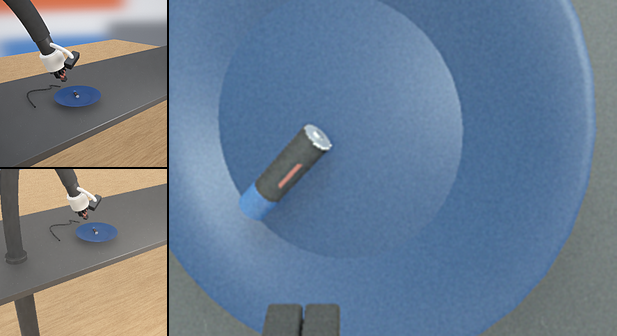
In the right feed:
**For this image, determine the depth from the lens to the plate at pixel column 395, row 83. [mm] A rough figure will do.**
184 millimetres.

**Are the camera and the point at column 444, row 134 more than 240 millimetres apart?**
Nope.

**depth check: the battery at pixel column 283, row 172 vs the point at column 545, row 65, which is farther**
The battery at pixel column 283, row 172.

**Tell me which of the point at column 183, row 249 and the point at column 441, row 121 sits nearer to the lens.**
The point at column 441, row 121.

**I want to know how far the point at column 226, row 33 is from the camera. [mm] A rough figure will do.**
197 millimetres.

